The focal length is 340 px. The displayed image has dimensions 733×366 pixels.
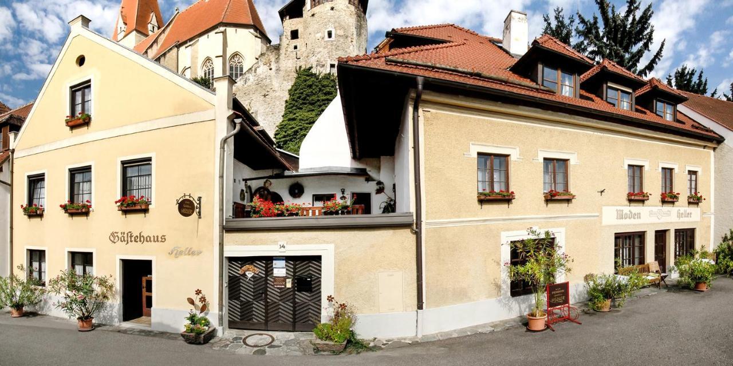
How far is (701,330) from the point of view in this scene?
7750 millimetres

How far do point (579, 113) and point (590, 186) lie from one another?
2.21 m

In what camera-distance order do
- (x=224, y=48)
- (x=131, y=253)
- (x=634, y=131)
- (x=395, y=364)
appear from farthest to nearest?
(x=224, y=48) → (x=634, y=131) → (x=131, y=253) → (x=395, y=364)

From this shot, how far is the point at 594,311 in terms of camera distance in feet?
30.4

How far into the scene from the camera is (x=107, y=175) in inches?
383

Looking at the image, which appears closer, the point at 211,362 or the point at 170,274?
the point at 211,362

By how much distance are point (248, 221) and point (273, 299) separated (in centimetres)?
205

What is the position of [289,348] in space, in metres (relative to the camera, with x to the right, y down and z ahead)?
(-1.70, 3.65, 7.54)

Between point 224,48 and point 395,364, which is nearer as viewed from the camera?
point 395,364

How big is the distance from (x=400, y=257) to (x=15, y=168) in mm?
13994

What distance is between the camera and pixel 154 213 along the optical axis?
29.8ft

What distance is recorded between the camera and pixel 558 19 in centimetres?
2909

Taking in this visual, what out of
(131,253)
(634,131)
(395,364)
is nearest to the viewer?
(395,364)

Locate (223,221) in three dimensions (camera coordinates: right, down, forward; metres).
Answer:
(-3.54, 0.94, 8.45)

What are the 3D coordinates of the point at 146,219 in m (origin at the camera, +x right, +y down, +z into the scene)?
(-5.89, 0.97, 9.15)

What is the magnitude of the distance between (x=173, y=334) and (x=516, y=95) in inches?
417

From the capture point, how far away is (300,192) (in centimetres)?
1397

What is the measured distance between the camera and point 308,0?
38.3 m

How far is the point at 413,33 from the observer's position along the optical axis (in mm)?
13656

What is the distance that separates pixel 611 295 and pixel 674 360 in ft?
10.3

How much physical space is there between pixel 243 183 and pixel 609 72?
13193 mm

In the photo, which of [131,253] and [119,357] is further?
[131,253]

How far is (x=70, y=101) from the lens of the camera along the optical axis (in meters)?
10.9
